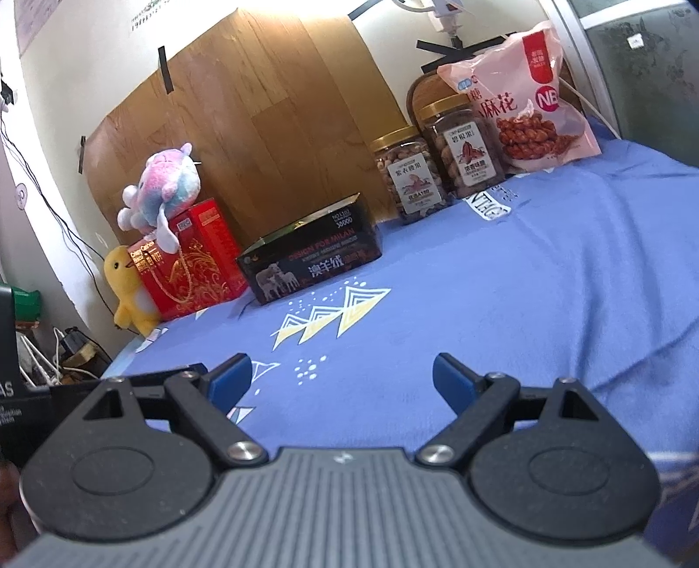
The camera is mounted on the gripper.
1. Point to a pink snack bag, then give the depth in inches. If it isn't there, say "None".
column 533, row 101, 14.9 inches
